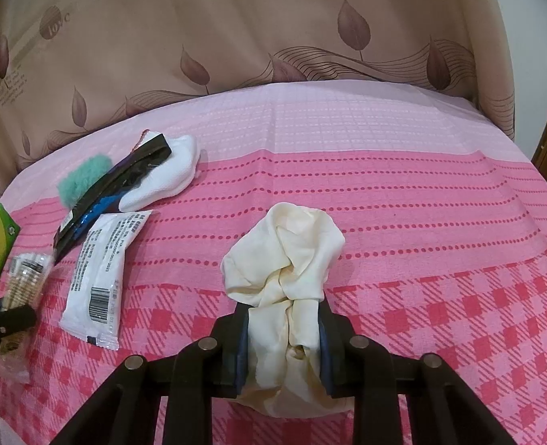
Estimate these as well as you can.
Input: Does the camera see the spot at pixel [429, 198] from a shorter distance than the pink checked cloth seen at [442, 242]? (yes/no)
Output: no
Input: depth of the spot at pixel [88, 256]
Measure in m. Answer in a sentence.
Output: The spot at pixel [88, 256] is at a depth of 0.143 metres.
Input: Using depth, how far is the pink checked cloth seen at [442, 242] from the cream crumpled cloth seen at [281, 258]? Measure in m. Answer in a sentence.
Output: The distance separating the pink checked cloth seen at [442, 242] and the cream crumpled cloth seen at [281, 258] is roughly 0.112 metres.
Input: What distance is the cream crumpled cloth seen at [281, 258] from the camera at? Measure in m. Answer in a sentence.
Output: The cream crumpled cloth seen at [281, 258] lies at roughly 0.106 metres from the camera.
